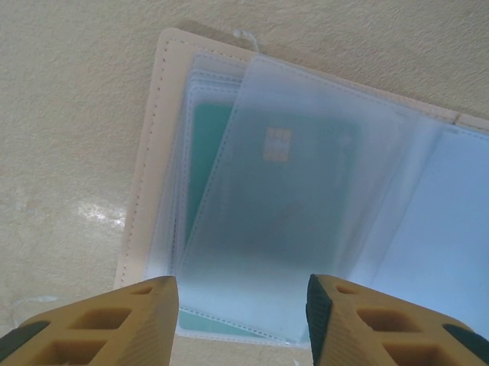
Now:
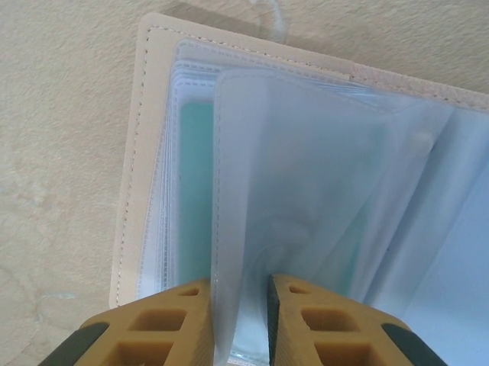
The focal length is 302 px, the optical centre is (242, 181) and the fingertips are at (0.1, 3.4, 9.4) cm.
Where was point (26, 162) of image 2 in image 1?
[9, 169]
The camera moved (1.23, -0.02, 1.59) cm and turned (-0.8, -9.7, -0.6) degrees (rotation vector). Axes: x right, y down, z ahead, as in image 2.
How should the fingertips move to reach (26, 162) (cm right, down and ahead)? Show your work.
Same point in image 1: (9, 169)
Lens distortion: small
Without the rotation = (9, 169) rotated by (0.8, 9.7, 0.6) degrees = (82, 164)
Shift in x = 82 - 26 = 56 px
Pixels from centre = 82 - 242 = -160 px
Depth = (focal length * move right - pixels from centre * move ahead) / shift = (302 * 1.23 - (-160) * 1.59) / 56 = (371.46 - (-254.4)) / 56 = 625.86 / 56 = 11.2 cm
Right of the camera = (x - centre x) * depth / focal length = (26 - 242) * 11.2 / 302 = -8.0 cm
Down from the camera = (y - centre y) * depth / focal length = (162 - 181) * 11.2 / 302 = -0.7 cm
From the fingertips = (right, down, depth) - fingertips = (-8.0, -0.7, 11.2) - (0.1, 3.4, 9.4) = (-8.1, -4.1, 1.8) cm
If I closed now, would that point be between the fingertips? no
